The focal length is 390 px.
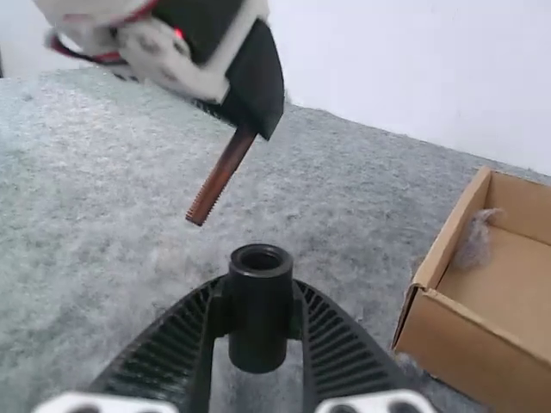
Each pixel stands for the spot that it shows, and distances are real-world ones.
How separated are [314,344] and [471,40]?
41.4 centimetres

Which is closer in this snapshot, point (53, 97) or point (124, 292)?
point (124, 292)

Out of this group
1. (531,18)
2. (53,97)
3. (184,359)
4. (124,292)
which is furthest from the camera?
(53,97)

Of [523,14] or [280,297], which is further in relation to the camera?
[523,14]

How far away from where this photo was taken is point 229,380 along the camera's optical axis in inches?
7.02

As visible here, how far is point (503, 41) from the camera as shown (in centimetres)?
38.5

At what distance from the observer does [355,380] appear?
0.082 m

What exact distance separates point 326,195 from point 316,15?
26.3cm

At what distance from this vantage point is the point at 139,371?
8.2cm

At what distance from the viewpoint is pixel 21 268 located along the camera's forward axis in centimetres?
24.3

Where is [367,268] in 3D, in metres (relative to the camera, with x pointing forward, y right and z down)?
(0.263, 0.064, 0.043)

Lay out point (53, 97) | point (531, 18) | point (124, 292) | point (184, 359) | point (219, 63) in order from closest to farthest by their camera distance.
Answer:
point (184, 359)
point (219, 63)
point (124, 292)
point (531, 18)
point (53, 97)

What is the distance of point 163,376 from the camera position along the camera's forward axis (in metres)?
0.082

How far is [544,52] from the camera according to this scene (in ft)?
1.209

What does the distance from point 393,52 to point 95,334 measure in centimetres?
41.6

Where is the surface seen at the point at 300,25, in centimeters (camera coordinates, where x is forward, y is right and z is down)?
(49.7, 3.7, -22.6)

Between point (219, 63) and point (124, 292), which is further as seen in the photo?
point (124, 292)

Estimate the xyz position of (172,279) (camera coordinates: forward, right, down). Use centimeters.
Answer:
(24.0, -6.1, 4.7)

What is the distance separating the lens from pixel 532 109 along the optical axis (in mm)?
394

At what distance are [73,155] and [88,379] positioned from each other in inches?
10.44

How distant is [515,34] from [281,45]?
27.1 centimetres

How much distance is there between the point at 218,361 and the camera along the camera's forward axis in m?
0.185

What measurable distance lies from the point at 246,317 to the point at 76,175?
0.951 feet
